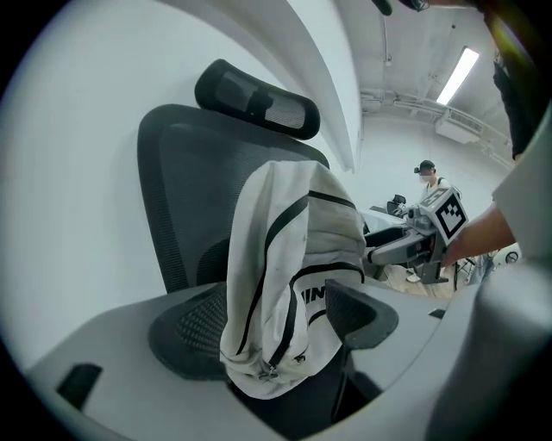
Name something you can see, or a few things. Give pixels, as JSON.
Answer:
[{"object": "ceiling strip light", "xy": [458, 72]}, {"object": "person", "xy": [425, 186]}]

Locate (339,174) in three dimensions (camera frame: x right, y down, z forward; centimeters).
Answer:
(92.7, -67.8, 177.5)

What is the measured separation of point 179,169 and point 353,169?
111.03 inches

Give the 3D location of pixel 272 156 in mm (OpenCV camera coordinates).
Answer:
(-14, -182, 350)

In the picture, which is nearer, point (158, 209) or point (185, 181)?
point (158, 209)

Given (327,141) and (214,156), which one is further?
(327,141)

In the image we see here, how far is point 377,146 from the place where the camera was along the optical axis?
2381 millimetres

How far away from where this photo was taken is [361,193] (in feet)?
9.205

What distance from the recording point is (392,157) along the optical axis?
2211 mm

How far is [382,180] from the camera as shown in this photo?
8.053 ft

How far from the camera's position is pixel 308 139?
37.6 cm

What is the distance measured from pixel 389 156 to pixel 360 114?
1.156m

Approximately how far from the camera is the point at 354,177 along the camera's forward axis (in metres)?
2.868

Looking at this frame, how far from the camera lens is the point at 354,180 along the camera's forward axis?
2863 mm

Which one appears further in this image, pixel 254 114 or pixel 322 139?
pixel 322 139

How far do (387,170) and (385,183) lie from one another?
32.5 cm

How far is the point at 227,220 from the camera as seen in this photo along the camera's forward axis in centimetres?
27.5

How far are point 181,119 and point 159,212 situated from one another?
191 millimetres
